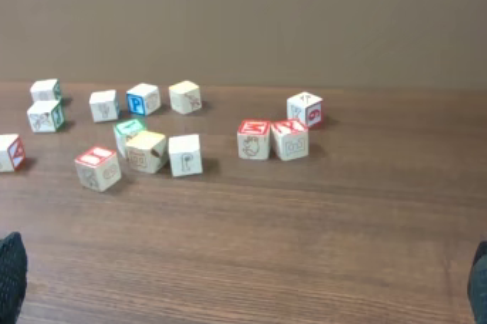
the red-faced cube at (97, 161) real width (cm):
4
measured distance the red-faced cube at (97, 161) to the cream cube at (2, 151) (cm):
12
